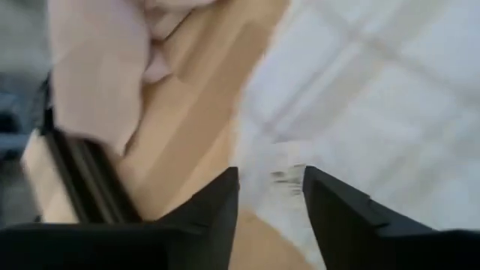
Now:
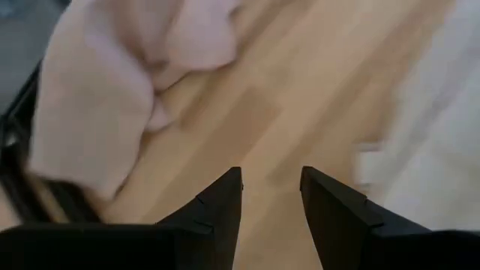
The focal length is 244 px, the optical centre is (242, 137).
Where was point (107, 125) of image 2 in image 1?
[110, 78]
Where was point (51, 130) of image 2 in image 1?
[65, 86]
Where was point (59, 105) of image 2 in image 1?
[67, 60]
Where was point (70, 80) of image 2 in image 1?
[70, 32]
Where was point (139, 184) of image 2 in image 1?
[145, 139]
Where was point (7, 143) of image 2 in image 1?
[48, 105]
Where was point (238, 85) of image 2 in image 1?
[236, 19]
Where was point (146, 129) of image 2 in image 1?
[144, 81]
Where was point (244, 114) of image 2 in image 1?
[241, 52]
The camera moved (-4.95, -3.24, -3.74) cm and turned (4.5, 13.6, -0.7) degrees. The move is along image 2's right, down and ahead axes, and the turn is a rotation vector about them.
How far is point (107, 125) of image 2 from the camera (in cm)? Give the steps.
In image 1: (110, 78)
Lens distortion: small
Corrected for the turn = (110, 78) rotated by (-4.5, -13.6, 0.7) degrees = (27, 87)
Shift in x = 27 - 107 = -80 px
Pixels from centre = 27 - 242 = -215 px
Depth = (focal length * move right - pixels from centre * move ahead) / shift = (244 * (-4.95) - (-215) * (-3.74)) / (-80) = (-1207.8 - 804.1) / (-80) = -2011.9 / (-80) = 25.1 cm
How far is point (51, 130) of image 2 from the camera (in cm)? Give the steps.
In image 1: (65, 86)
Lens distortion: small
Corrected for the turn = (65, 86) rotated by (-4.5, -13.6, 0.7) degrees = (-39, 93)
Shift in x = -39 - 51 = -90 px
Pixels from centre = -39 - 242 = -281 px
Depth = (focal length * move right - pixels from centre * move ahead) / shift = (244 * (-4.95) - (-281) * (-3.74)) / (-90) = (-1207.8 - 1050.94) / (-90) = -2258.74 / (-90) = 25.1 cm
